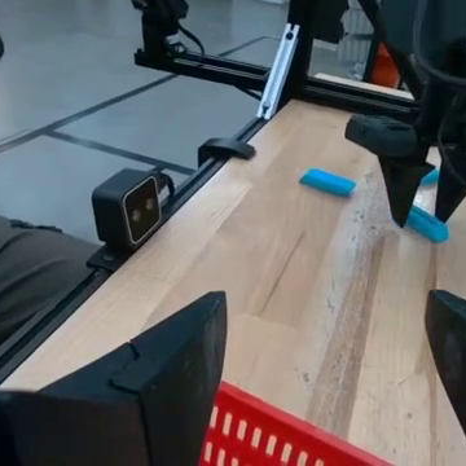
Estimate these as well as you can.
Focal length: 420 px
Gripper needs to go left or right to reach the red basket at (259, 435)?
Left.

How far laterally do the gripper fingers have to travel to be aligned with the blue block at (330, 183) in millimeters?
Right by 36 millimeters.

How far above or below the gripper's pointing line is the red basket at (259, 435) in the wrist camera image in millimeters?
Down by 80 millimeters.

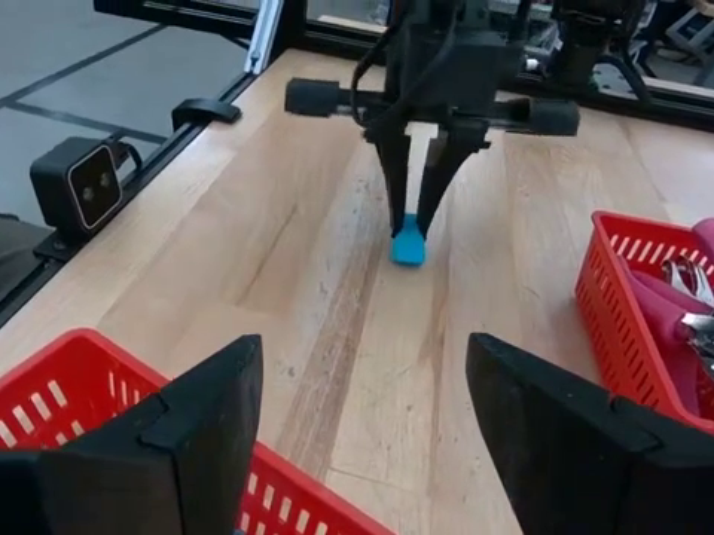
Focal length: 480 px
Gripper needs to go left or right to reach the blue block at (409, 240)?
Right.

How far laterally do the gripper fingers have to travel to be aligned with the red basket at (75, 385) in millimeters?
Left by 105 millimeters.

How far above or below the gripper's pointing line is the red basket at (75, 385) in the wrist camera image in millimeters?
Down by 52 millimeters.

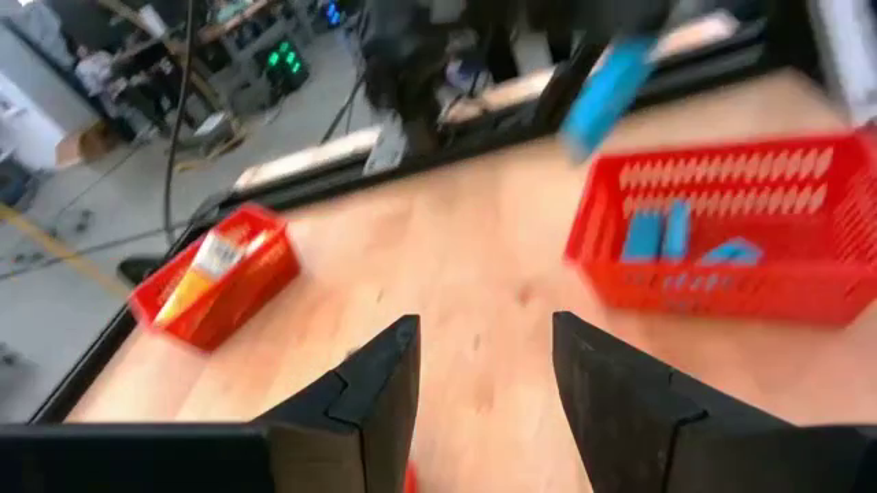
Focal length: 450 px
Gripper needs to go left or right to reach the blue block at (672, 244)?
Right.

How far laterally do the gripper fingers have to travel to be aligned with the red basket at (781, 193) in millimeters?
Right by 207 millimeters.

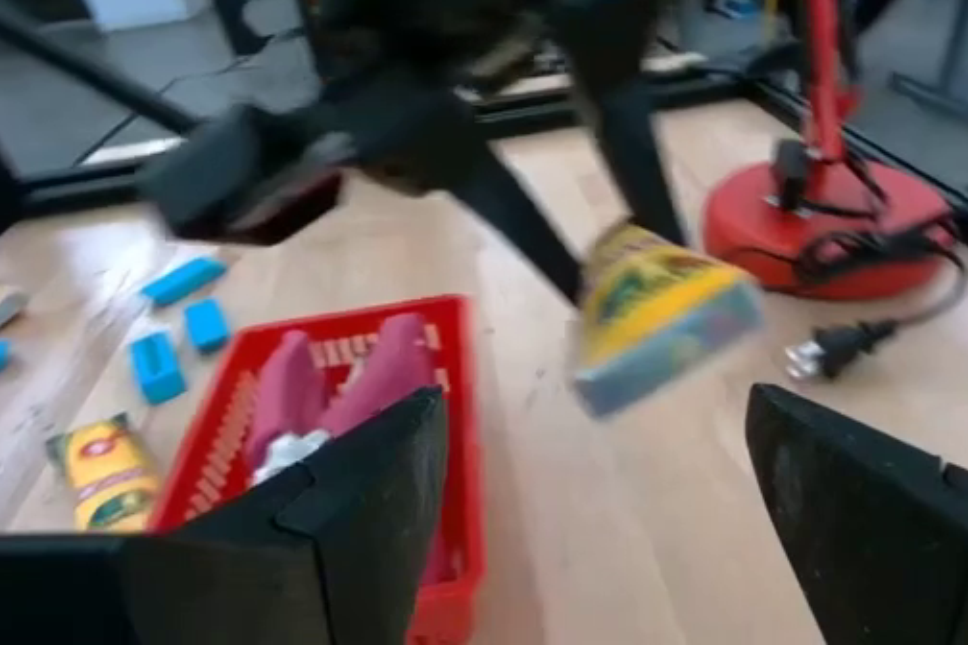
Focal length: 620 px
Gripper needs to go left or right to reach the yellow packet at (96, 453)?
Left.

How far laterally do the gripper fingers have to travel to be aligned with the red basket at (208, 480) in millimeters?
Left by 135 millimeters.

